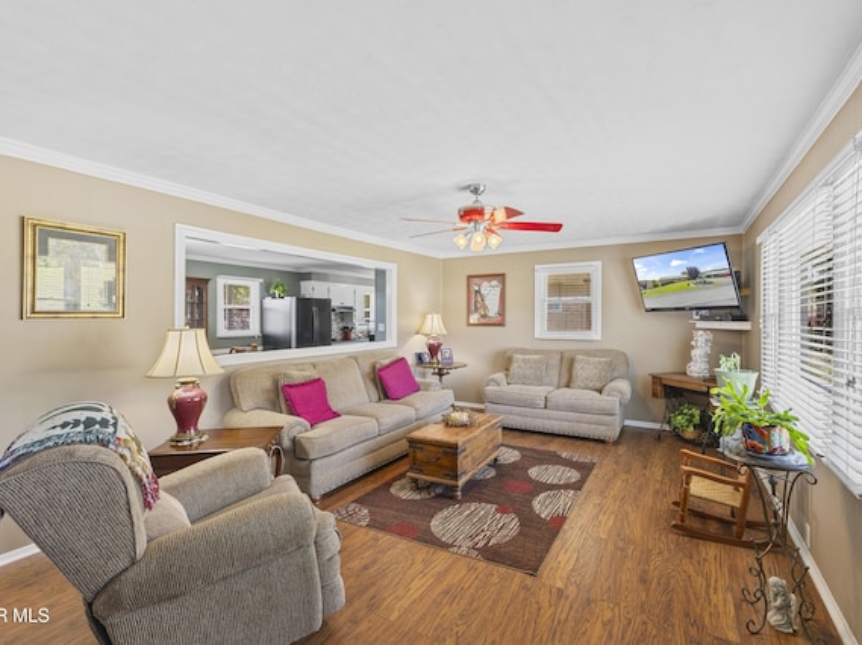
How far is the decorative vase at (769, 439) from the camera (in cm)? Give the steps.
Edge pixels: (741, 437), (790, 442)
True size ≈ 21.8 cm
Size in the image = √((790 - 741)² + (442 - 437)²) = 49 px
Focal length ≈ 420 px
Depth = focal length · true size / size in the image = 420 · 21.8 / 49 = 186.9 cm
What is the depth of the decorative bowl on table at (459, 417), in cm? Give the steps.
Edge pixels: (442, 417), (476, 417)
True size ≈ 29.8 cm
Size in the image = 476 - 442 = 34 px
Depth = focal length · true size / size in the image = 420 · 29.8 / 34 = 368.1 cm
